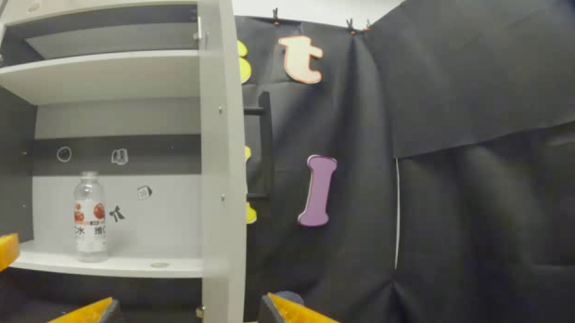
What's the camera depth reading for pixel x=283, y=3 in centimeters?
About 130.4 cm from the camera.

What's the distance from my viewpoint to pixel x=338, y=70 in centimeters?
Estimated at 122.3 cm.

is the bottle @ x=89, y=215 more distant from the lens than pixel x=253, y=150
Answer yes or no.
no

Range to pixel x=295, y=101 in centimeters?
About 113.7 cm from the camera.

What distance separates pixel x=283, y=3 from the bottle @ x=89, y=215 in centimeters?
About 137.2 cm.

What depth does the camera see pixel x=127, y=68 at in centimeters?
About 51.0 cm from the camera.

